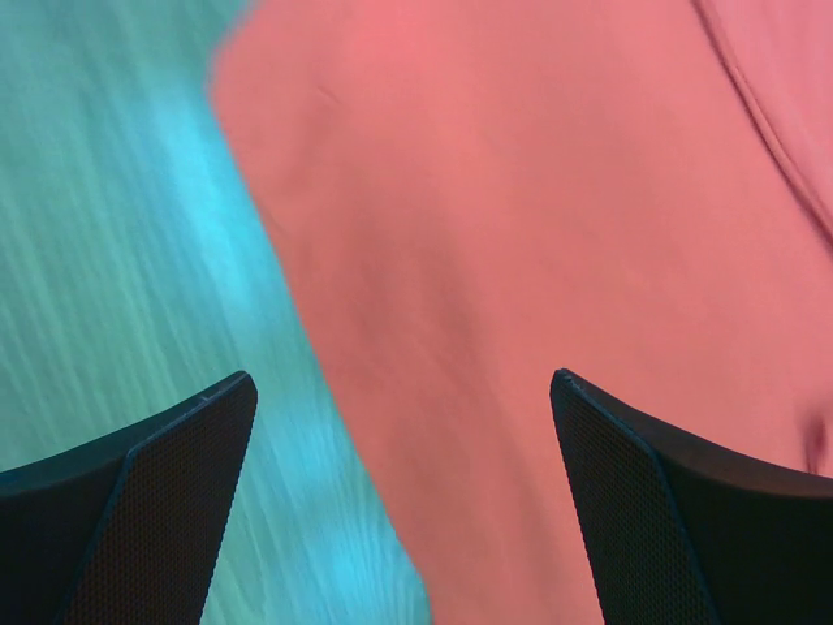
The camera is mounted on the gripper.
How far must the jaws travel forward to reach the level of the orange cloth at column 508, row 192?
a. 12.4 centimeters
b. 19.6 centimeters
a.
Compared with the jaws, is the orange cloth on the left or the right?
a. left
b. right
b.
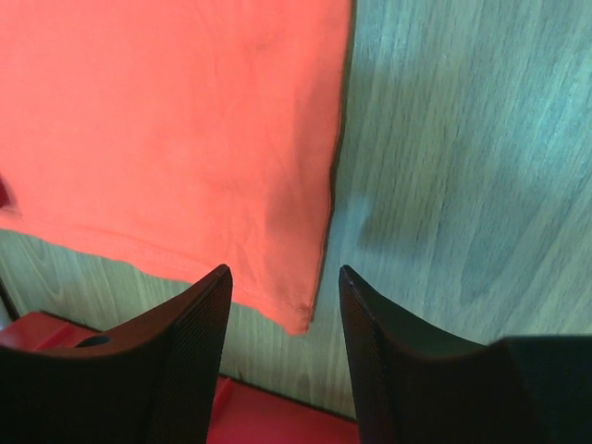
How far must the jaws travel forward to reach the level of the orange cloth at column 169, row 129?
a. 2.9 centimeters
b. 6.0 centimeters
b.
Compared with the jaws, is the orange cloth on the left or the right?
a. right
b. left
b.
